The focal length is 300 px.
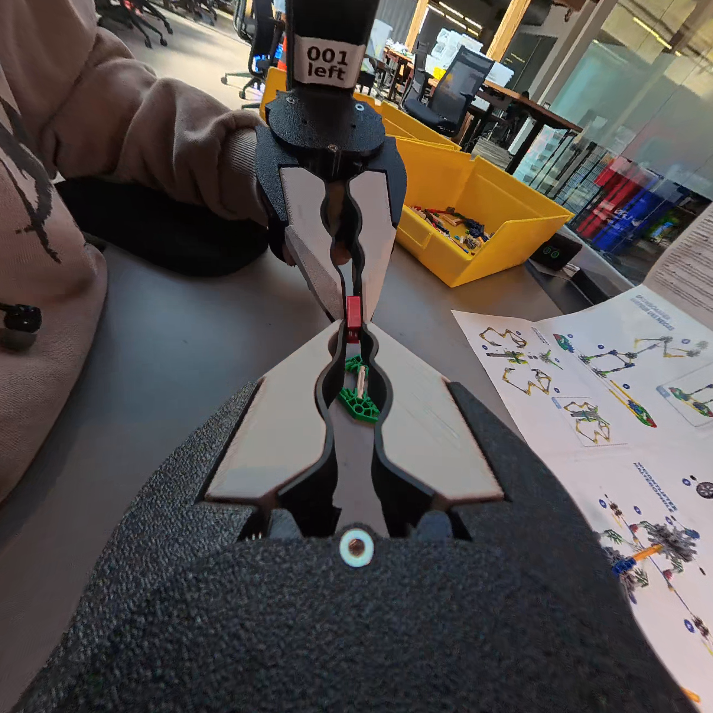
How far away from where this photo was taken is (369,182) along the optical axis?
18.2cm

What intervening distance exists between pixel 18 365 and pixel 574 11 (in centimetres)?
791.3

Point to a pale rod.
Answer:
(361, 380)

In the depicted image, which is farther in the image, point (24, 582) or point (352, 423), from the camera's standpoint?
point (352, 423)

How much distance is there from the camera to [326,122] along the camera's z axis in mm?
184

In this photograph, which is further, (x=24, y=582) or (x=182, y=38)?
(x=182, y=38)

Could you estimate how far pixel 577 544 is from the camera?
0.184 ft

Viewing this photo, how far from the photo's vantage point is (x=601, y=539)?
0.727 ft

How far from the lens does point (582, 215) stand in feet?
14.065

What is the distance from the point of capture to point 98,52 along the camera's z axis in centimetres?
23.5

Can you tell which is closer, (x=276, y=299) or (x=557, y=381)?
(x=276, y=299)

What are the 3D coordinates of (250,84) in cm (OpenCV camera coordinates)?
(-105.1, -269.3, 296.6)

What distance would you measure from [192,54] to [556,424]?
5135 mm

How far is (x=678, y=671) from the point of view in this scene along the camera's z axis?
0.179 m

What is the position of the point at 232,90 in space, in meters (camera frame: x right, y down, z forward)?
(-1.239, -2.662, 2.992)

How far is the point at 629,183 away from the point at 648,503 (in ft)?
17.656

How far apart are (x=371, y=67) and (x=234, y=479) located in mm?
2721

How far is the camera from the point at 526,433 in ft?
0.882
